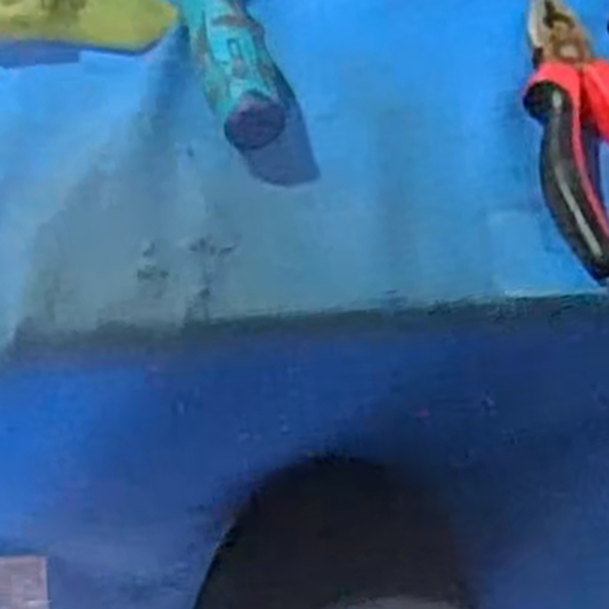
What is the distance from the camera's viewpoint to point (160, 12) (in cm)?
51.8

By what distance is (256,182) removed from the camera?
474mm

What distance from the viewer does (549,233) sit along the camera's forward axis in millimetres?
478

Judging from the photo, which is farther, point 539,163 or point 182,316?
point 539,163

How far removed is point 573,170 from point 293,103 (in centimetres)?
12.0

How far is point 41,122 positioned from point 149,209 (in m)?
0.07

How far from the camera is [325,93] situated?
1.670ft

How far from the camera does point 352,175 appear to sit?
0.48 metres

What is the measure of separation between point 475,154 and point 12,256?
0.20m

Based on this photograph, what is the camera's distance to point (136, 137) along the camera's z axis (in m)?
0.48

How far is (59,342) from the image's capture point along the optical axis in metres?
0.43

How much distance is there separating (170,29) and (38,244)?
12.7 cm

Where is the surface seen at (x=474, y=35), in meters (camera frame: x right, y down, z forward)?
(0.076, -0.122, 0.541)

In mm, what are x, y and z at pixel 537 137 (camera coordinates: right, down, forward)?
(98, -70, 503)

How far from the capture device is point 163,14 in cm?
51.8

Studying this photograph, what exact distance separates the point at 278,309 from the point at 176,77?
0.12m

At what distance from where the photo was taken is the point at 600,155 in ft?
1.67

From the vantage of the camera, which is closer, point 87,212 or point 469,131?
point 87,212

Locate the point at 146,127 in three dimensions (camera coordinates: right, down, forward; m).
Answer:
(-0.067, -0.075, 0.484)

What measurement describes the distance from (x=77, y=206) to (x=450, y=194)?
0.15 m
